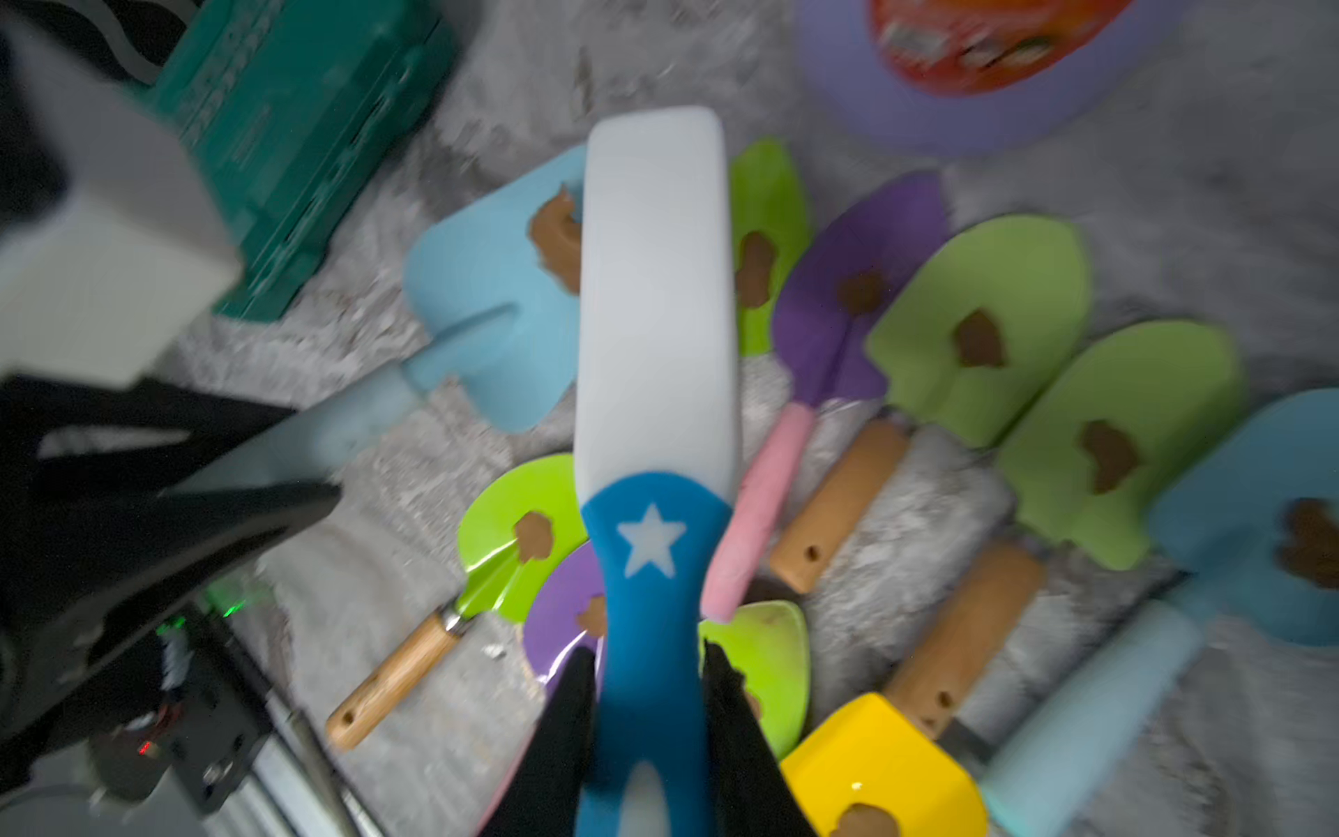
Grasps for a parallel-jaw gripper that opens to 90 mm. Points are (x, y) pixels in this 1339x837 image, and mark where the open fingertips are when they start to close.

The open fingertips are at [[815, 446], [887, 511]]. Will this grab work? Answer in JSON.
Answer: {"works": true}

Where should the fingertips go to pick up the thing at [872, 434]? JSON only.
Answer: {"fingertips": [[807, 451], [885, 518]]}

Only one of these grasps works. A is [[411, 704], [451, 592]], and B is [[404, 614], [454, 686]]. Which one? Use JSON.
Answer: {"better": "B", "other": "too_narrow"}

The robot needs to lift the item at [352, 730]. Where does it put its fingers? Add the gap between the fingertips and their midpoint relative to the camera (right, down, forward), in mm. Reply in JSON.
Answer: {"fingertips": [[415, 612], [457, 674]], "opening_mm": 42, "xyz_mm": [-123, 126, 271]}

